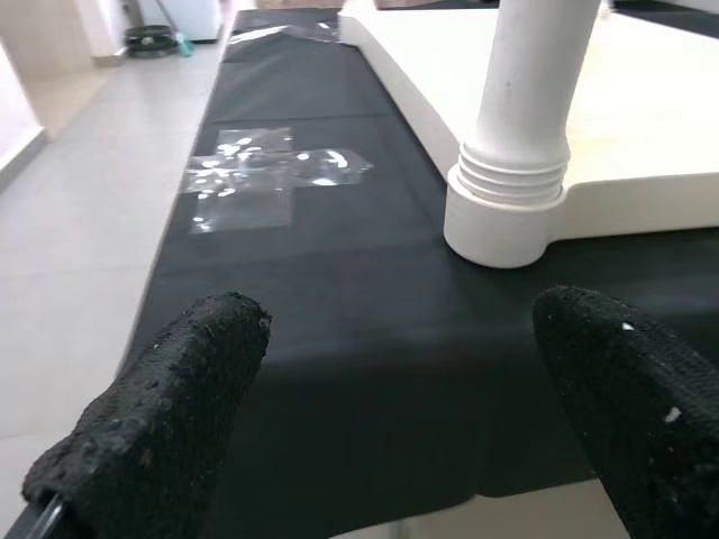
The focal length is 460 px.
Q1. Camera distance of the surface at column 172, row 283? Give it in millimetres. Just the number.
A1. 227

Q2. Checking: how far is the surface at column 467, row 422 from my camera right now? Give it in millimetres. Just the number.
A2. 216

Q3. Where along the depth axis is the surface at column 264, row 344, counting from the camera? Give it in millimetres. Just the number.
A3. 102

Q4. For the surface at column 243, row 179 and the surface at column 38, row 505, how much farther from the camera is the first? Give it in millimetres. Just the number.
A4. 262

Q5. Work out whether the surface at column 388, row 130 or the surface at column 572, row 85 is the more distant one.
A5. surface at column 388, row 130

